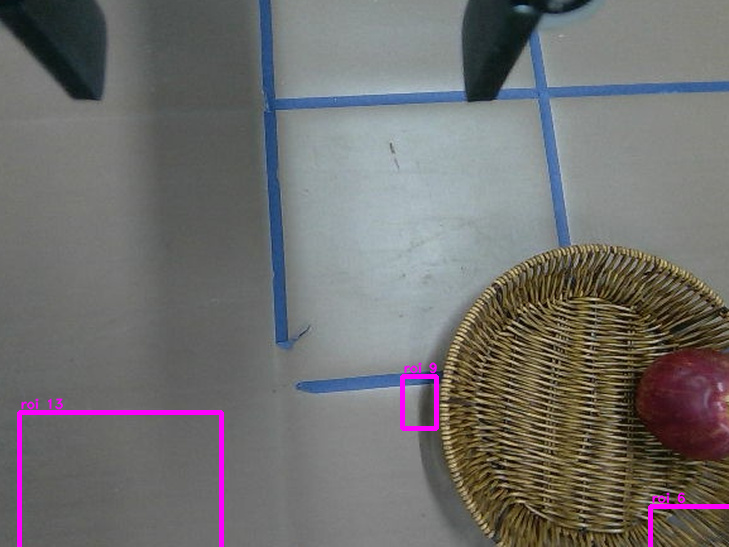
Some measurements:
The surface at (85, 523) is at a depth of 42.0 cm.
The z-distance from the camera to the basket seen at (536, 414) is 46.5 cm.
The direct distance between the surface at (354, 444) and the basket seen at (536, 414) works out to 14.3 cm.
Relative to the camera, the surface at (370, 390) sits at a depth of 46.2 cm.
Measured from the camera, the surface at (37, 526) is 41.6 cm away.
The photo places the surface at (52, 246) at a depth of 45.9 cm.
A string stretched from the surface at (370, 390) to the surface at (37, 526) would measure 26.4 cm.
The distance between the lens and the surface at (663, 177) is 52.4 cm.
